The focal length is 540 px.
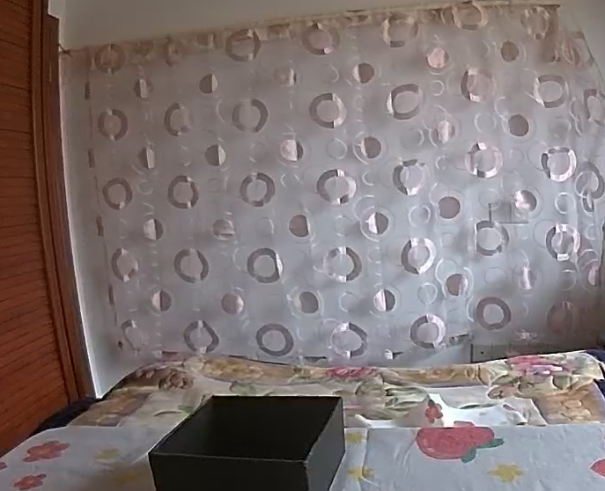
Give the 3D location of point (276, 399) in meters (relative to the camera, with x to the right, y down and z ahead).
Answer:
(-0.023, 0.137, 0.471)

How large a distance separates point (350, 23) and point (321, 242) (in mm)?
946

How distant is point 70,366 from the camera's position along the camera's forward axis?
4.682 ft

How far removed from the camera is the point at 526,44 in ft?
6.68

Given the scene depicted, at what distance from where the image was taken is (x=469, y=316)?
2.16 meters

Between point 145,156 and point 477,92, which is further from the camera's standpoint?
point 145,156

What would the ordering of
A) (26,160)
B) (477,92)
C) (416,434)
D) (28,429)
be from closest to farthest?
(416,434)
(28,429)
(26,160)
(477,92)

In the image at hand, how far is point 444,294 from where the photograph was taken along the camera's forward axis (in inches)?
85.56

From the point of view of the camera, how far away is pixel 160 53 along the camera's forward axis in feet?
7.46

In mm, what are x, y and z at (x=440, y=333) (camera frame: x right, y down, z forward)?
(575, 357, 2187)

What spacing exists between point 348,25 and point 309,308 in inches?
47.93

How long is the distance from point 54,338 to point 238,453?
1.10m

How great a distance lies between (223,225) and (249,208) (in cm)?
13.3

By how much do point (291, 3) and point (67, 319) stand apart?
1.58 m

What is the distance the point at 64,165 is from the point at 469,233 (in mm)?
1821

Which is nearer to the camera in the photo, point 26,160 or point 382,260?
point 26,160

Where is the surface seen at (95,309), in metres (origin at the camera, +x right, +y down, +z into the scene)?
(-0.965, 0.261, 2.397)

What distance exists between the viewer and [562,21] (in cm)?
200.7

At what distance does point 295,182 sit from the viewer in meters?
2.23

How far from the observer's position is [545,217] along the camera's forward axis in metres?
2.06

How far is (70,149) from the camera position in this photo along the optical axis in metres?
2.36

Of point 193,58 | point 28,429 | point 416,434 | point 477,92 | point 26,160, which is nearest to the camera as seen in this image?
point 416,434
